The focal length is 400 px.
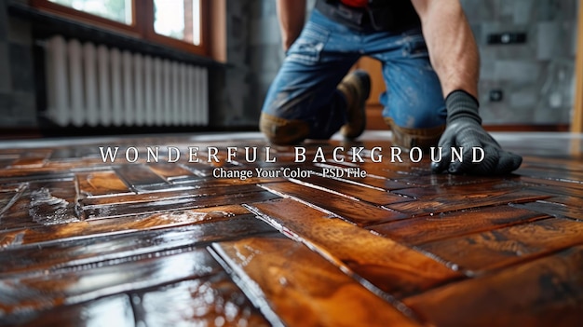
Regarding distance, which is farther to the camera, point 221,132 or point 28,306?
point 221,132

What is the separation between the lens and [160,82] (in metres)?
2.95

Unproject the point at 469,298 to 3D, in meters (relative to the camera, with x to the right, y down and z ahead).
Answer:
(0.11, 0.09, 0.26)

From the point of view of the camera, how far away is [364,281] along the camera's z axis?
28 centimetres

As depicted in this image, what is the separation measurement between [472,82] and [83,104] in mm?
2316

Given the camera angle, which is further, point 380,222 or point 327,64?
point 327,64

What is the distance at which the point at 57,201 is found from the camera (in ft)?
1.82

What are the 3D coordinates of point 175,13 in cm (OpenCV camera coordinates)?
(-95, -122, 329)

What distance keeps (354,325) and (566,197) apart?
0.51 metres

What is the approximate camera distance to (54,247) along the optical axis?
1.16 feet

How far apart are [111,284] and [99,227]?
160mm

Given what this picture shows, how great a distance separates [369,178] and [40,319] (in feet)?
1.95

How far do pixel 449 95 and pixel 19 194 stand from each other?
0.88m

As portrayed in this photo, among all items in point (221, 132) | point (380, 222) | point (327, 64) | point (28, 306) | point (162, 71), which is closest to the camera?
point (28, 306)

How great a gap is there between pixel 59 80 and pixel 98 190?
2072mm

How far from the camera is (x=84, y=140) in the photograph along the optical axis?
219 centimetres

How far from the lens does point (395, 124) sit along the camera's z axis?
142 centimetres

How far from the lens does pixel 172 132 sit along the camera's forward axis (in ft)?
10.7

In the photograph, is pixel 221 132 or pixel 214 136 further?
pixel 221 132

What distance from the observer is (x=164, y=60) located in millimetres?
2975

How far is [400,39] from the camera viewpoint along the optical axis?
1.37 m

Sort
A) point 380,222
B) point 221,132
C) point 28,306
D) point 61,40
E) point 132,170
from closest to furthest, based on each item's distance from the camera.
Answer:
point 28,306, point 380,222, point 132,170, point 61,40, point 221,132

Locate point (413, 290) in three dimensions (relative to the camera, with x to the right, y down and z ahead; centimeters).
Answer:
(8, 8, 27)
